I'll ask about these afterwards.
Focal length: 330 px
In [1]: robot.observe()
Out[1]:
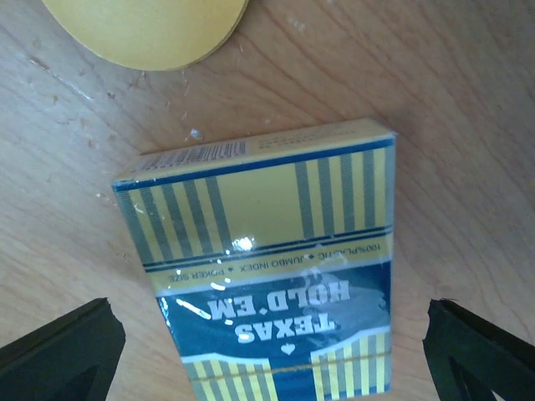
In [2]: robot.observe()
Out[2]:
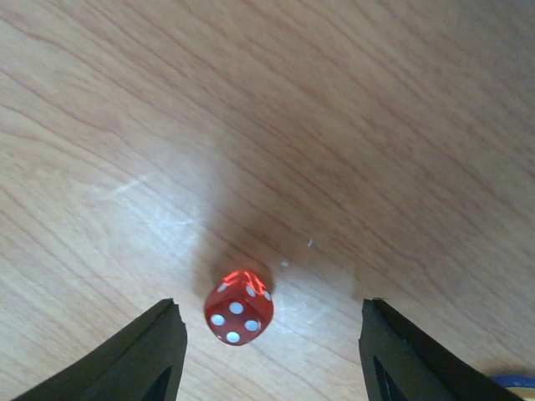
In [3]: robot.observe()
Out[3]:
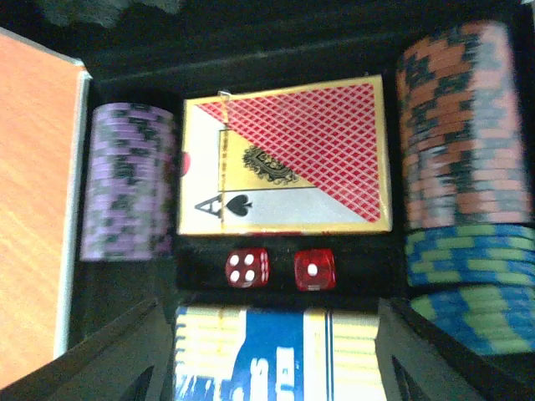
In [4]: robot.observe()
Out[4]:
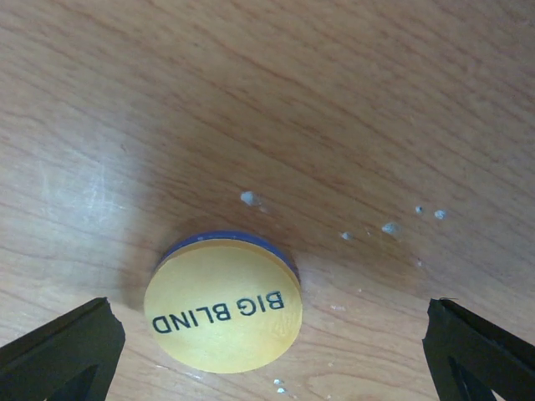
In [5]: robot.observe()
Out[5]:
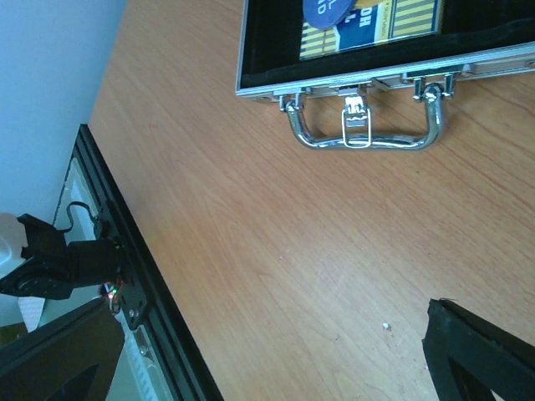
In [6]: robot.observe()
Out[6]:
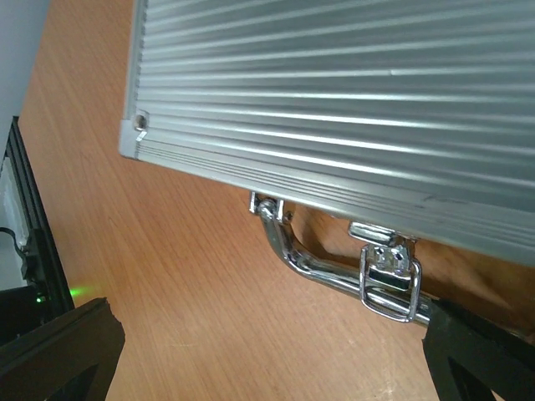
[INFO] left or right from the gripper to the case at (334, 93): Right.
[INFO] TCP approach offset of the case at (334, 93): 0.7 centimeters.
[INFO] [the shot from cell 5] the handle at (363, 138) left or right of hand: Right.
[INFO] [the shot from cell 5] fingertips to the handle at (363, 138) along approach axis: 13.7 centimeters.
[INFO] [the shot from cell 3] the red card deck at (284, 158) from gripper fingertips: 6.7 centimeters.
